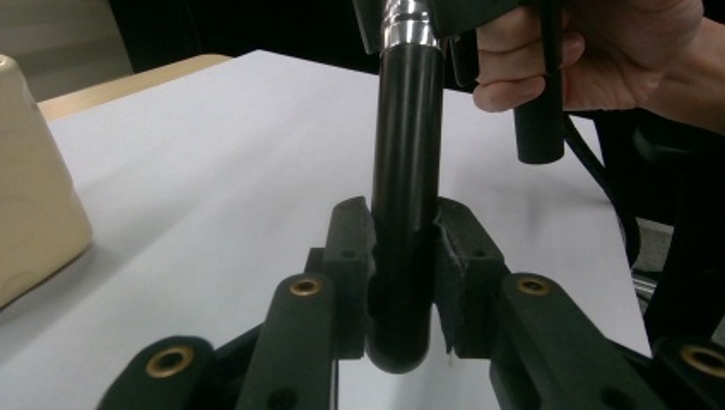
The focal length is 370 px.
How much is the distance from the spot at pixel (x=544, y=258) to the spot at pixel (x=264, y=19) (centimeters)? 118.2 cm or so.
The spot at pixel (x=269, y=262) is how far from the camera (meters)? I'd say 0.226 m.
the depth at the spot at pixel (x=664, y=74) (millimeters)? I'd estimate 233 mm.
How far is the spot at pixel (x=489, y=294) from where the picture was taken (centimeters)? The spot at pixel (x=489, y=294) sits about 7.4 cm away.
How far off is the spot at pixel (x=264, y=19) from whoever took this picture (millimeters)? Close to 1159 mm.
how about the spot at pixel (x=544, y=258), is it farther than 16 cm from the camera yes
